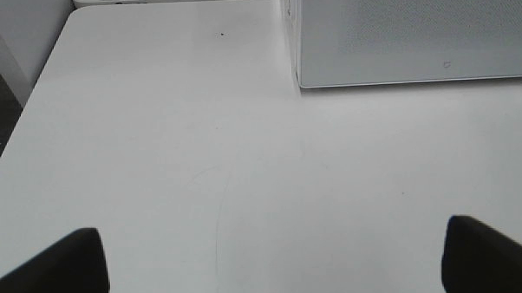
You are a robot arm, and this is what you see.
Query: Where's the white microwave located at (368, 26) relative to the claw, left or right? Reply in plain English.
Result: Relative to my fingers, the white microwave located at (368, 26) is on my right.
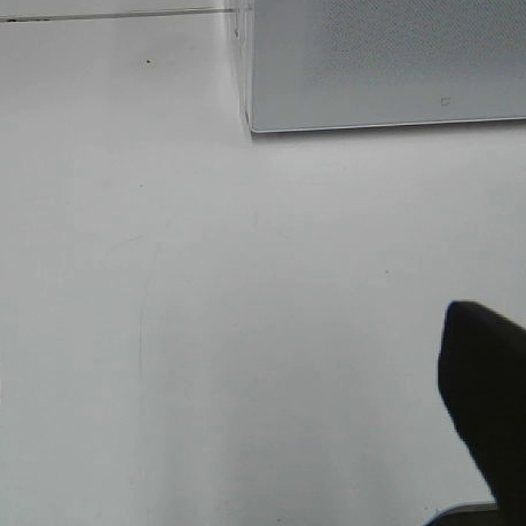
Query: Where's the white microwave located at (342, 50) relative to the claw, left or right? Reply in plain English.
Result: Relative to my fingers, the white microwave located at (342, 50) is on my right.
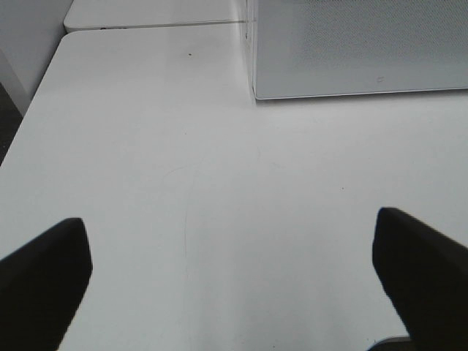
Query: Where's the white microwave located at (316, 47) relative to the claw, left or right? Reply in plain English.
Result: Relative to my fingers, the white microwave located at (316, 47) is on my right.
